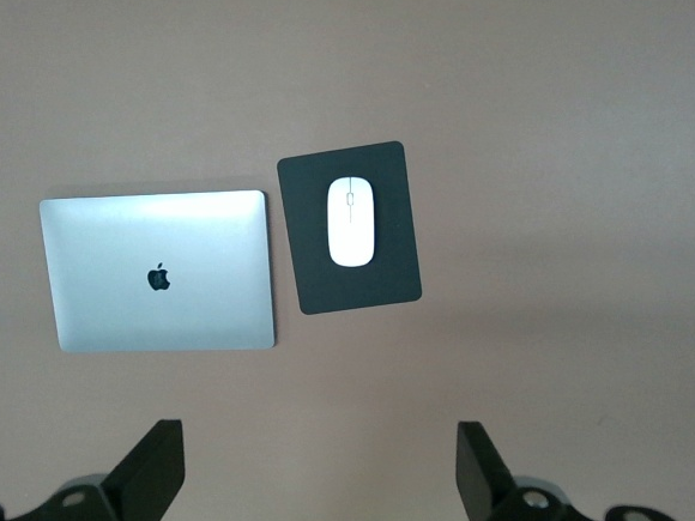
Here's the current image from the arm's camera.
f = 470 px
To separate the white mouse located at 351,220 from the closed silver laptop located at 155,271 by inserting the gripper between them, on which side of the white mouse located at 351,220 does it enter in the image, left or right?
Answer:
Left.
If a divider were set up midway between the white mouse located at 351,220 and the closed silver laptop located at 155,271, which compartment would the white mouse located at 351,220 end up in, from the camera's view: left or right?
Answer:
Right.
